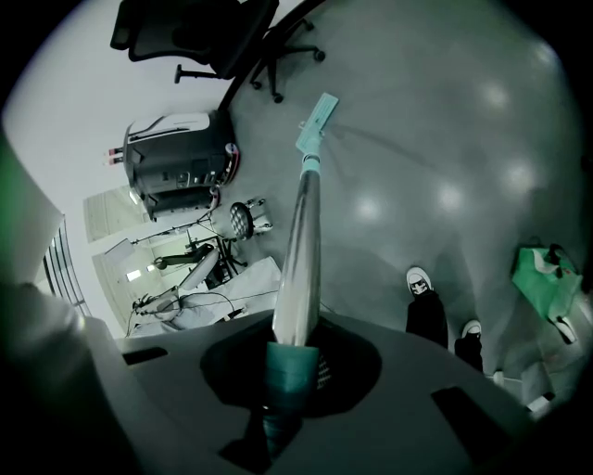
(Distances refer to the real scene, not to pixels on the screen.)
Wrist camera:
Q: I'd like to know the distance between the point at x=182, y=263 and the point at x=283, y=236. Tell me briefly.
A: approx 1414 mm
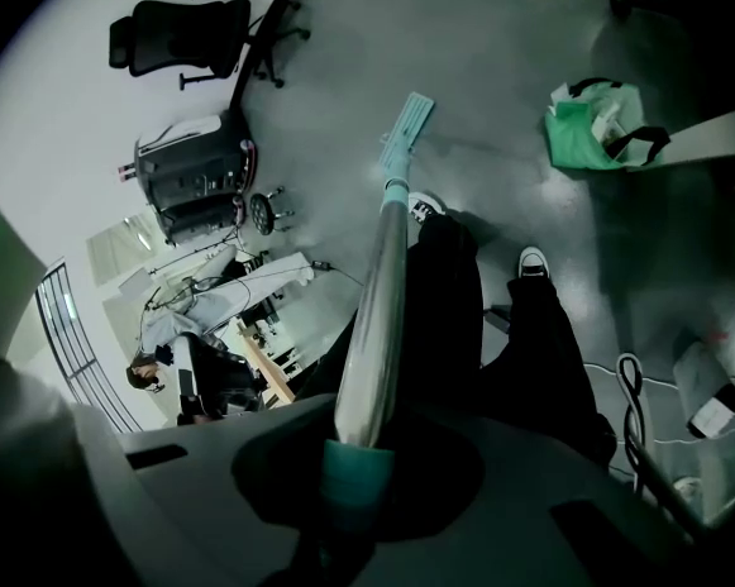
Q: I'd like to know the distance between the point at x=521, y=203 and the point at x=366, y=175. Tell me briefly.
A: approx 661 mm
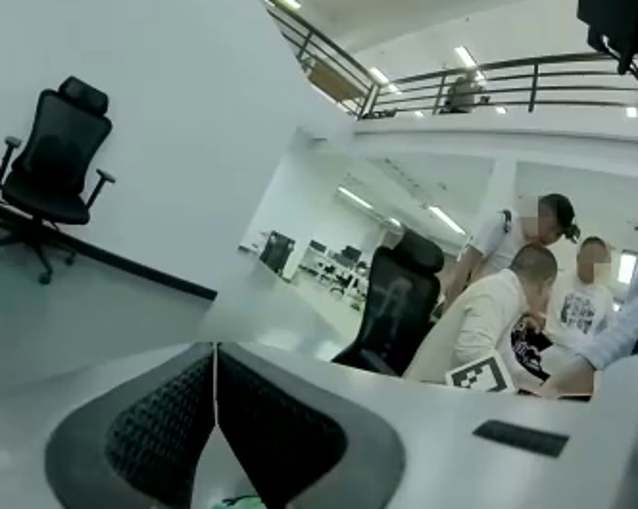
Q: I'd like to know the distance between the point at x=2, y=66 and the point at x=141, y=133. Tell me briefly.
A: approx 1055 mm
